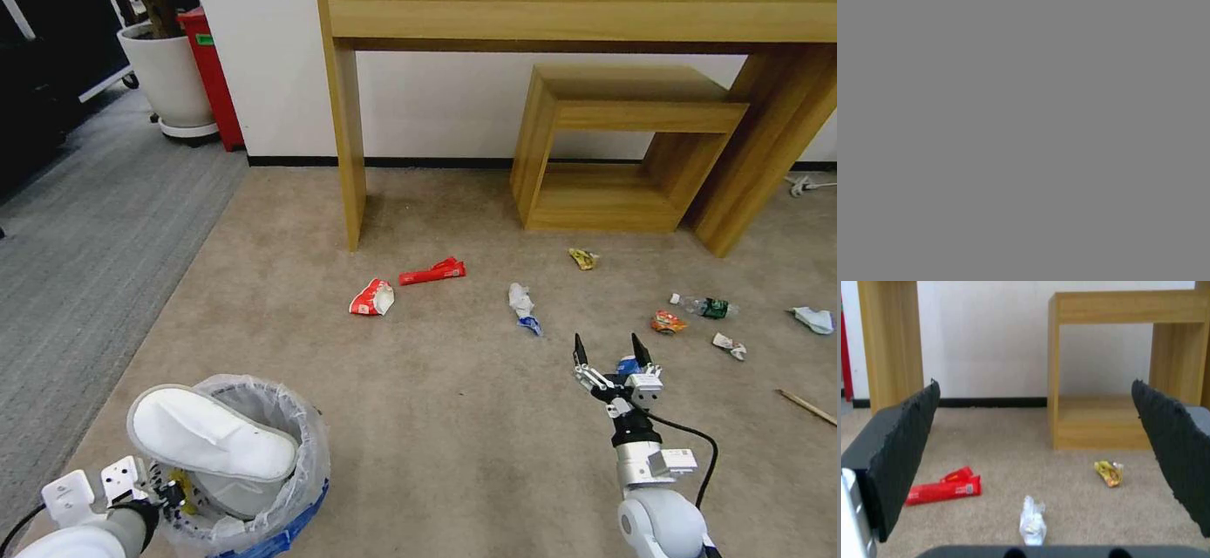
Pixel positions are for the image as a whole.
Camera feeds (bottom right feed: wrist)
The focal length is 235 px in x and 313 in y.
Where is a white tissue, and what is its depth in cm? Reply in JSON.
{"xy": [1032, 522], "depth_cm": 56.4}
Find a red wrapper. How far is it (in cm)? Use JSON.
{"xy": [944, 488], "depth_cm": 70.2}
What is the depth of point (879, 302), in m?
0.824
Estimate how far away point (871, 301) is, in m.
0.781
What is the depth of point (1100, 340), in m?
1.383
